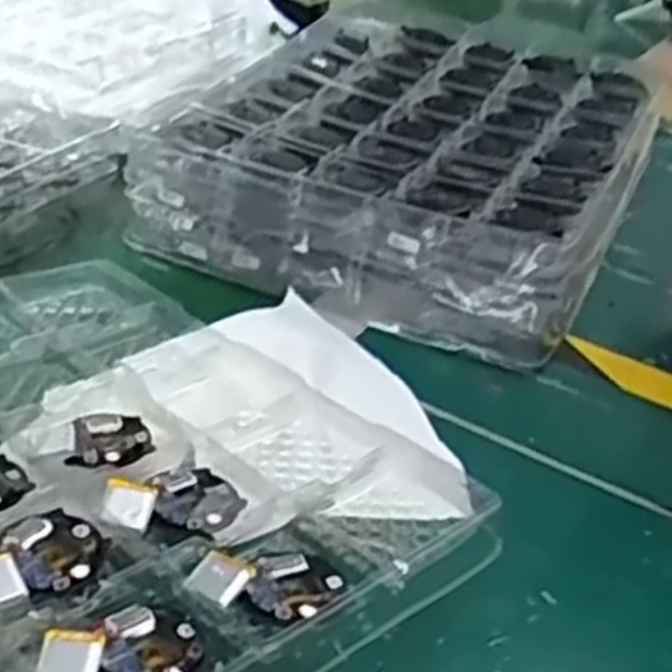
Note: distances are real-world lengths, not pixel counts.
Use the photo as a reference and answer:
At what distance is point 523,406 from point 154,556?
29.1 cm

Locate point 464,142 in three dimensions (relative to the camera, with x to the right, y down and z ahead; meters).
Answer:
(0.095, -0.145, 0.804)

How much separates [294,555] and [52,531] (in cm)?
9.8

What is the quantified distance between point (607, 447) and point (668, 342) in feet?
0.533

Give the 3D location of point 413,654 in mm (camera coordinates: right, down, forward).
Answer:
(33, 138, 446)

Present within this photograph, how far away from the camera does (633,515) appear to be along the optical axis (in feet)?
1.824

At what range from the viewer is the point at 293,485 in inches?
18.45

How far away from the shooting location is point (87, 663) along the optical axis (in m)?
0.341

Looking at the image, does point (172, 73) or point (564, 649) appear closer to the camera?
point (564, 649)

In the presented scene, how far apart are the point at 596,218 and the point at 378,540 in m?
0.330

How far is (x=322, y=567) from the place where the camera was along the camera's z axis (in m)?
0.414

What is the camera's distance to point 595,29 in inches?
86.55

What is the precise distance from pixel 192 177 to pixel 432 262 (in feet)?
0.568

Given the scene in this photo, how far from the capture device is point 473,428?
59.5 centimetres

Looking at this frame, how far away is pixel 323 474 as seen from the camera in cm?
48.5

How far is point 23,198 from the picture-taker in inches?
27.95

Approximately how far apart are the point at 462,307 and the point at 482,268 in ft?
0.089

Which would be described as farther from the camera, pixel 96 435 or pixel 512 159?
pixel 512 159

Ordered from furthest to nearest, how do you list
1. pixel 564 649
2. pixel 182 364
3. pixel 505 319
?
pixel 505 319
pixel 182 364
pixel 564 649

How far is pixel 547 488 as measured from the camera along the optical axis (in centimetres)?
56.4

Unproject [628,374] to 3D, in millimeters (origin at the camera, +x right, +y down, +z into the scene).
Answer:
(186, 25, 688)

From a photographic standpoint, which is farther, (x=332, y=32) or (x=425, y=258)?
(x=332, y=32)

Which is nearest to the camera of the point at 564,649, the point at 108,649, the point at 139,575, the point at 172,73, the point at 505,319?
the point at 108,649
